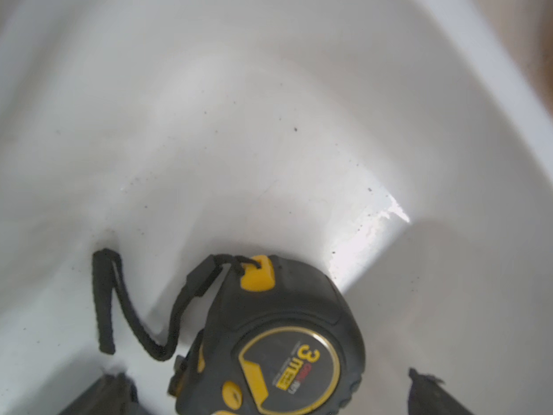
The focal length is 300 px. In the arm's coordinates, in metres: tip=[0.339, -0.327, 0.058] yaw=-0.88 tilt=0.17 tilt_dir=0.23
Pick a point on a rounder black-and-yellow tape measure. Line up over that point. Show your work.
Rounder black-and-yellow tape measure: at (272, 364)
Where the gripper would land: (254, 369)
Offset right in the picture ≈ 0.005 m
Offset up in the picture ≈ 0.002 m
Picture right, in the arm's axes = (cos(yaw), sin(yaw)) = (cos(-0.88), sin(-0.88)) = (0.637, -0.771)
Picture up, in the arm's axes = (-sin(yaw), cos(yaw)) = (0.771, 0.637)
Move = offset right * picture right + offset up * picture up = 0.005 * (0.637, -0.771) + 0.002 * (0.771, 0.637) = (0.005, -0.003) m
Goal = tip + move = (0.339, -0.327) + (0.005, -0.003) = (0.344, -0.330) m
Distance to move = sqrt(0.005^2 + (-0.003)^2) = 0.006 m
Already lined up (within 0.02 m)? 0.006 < 0.02, so yes
